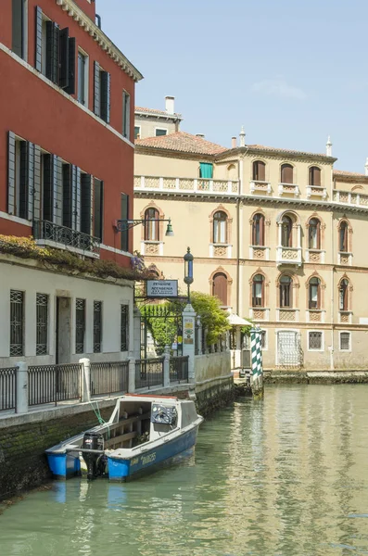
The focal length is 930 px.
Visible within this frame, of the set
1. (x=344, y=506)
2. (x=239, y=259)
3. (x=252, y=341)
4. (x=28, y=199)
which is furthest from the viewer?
(x=239, y=259)

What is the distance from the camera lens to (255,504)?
14.9 meters

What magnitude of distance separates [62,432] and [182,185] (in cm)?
3175

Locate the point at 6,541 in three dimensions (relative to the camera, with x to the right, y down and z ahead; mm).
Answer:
(-2302, 3411, 12078)

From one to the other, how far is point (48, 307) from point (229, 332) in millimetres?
25454

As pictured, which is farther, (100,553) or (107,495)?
(107,495)

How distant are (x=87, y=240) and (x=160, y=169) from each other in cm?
2702

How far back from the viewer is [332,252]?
5012 centimetres

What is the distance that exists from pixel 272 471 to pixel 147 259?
28.5 m

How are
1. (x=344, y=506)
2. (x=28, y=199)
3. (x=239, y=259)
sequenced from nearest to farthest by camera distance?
1. (x=344, y=506)
2. (x=28, y=199)
3. (x=239, y=259)

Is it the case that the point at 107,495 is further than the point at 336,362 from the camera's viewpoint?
No

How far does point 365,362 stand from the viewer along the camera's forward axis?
5091 centimetres

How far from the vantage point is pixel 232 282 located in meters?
47.8

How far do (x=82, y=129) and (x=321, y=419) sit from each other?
1259 centimetres

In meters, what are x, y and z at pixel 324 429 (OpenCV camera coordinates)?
(3.97, 4.27, 26.33)

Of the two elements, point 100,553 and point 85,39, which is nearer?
point 100,553

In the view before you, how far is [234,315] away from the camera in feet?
141

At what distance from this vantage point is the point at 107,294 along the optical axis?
23.5 m

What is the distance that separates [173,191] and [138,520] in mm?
33890

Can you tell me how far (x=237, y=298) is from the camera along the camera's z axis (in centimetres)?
4788

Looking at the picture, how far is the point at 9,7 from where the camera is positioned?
17.7 m

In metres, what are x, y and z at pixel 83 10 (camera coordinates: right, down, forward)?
(-2.41, -6.44, 22.50)

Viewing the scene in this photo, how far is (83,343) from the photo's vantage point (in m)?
21.9
